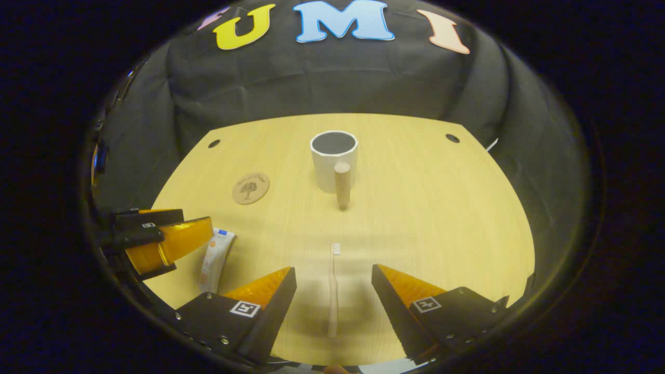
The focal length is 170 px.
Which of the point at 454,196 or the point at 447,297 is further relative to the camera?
the point at 454,196

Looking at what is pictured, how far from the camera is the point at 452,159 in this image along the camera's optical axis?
375 mm

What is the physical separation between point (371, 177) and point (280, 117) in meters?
0.495

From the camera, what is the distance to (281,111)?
2.073 ft

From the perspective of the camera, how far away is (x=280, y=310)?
0.272 ft

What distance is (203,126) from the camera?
2.271 feet

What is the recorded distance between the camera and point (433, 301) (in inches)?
2.40

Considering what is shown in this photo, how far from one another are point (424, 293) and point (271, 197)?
314 millimetres

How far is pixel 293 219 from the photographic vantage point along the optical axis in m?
0.288

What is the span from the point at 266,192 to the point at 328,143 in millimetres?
172

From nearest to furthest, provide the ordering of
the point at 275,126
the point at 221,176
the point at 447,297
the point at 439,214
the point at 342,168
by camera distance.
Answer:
the point at 447,297, the point at 342,168, the point at 439,214, the point at 221,176, the point at 275,126

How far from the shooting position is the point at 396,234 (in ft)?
0.847

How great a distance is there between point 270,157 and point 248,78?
19.70 inches

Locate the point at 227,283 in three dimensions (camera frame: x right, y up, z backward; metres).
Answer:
(-0.181, -0.179, -0.201)

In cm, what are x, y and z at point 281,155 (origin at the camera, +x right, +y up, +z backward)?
(-13.7, 10.7, -41.8)

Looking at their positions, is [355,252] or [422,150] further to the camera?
[422,150]

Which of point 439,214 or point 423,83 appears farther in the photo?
point 423,83

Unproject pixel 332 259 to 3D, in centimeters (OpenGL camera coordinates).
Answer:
(-0.1, -12.0, -23.7)

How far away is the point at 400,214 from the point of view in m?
0.283

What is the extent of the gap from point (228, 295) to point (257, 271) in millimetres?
172

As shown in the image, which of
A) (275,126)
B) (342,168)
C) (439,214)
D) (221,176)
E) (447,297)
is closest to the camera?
(447,297)

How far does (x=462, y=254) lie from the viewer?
0.213 metres

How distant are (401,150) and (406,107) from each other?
301 mm
